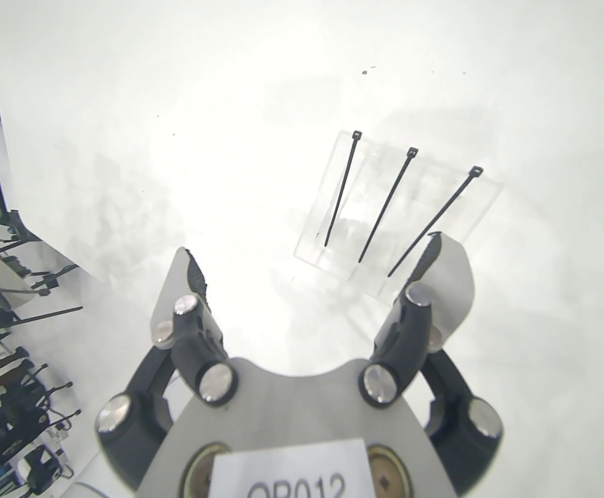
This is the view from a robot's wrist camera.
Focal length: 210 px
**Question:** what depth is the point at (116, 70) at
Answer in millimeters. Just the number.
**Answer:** 220

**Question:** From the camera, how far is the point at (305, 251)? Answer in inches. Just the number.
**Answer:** 7.8

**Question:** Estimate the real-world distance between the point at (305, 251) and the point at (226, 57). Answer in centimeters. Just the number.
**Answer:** 17.8

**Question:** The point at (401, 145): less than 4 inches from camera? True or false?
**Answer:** False

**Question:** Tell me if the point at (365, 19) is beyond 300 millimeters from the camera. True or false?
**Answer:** False

